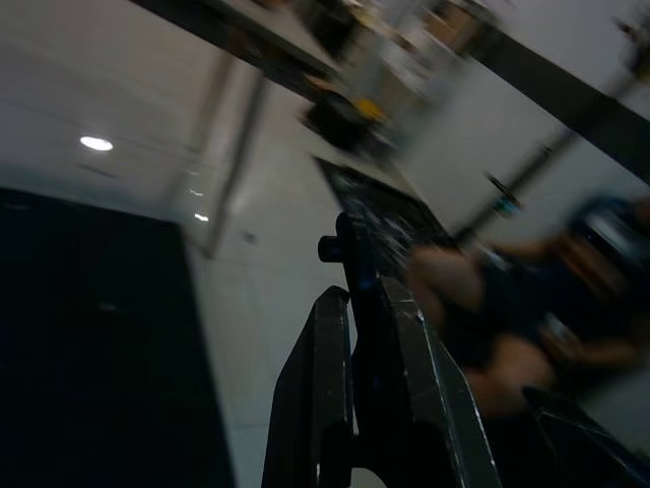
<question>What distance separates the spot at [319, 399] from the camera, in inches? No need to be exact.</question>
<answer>Roughly 3 in</answer>
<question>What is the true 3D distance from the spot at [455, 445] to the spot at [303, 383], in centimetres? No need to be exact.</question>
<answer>Roughly 3 cm</answer>
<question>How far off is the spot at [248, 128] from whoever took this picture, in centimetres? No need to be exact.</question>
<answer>Roughly 106 cm</answer>
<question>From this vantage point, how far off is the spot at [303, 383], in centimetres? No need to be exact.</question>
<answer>Roughly 7 cm</answer>
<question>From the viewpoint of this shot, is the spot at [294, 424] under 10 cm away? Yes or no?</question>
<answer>Yes</answer>
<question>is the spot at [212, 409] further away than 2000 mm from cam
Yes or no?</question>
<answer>No</answer>
